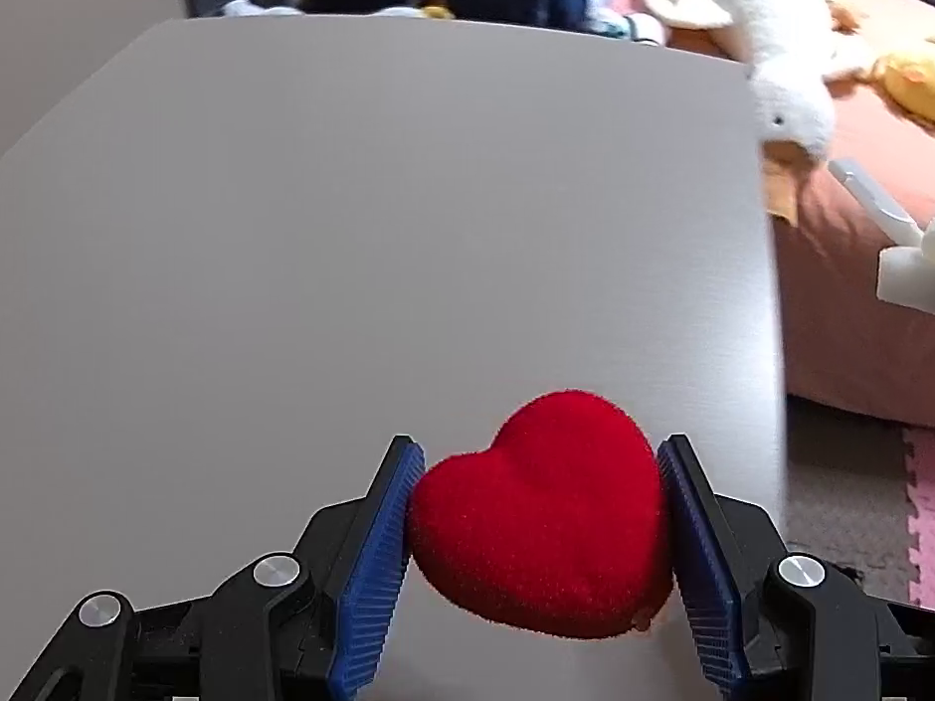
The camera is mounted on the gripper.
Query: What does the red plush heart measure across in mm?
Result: To fit around the red plush heart, the fingers should spread 43mm.
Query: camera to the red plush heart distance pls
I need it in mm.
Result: The estimated depth of the red plush heart from the camera is 93mm.
